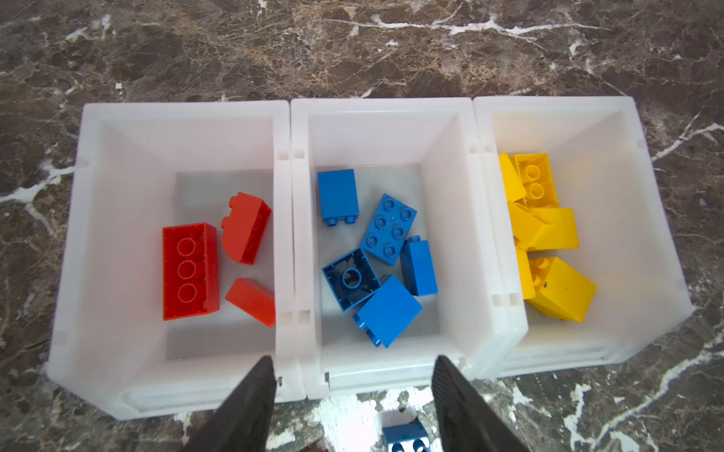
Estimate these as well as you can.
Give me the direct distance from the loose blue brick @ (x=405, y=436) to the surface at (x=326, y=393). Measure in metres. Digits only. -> 0.074
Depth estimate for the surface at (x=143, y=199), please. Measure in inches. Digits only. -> 7.1
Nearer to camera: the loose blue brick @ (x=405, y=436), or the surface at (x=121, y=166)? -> surface at (x=121, y=166)
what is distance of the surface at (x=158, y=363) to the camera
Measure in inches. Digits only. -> 7.3
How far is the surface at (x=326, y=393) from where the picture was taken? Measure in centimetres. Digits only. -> 17.0
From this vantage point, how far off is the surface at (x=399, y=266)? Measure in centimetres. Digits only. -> 22.4
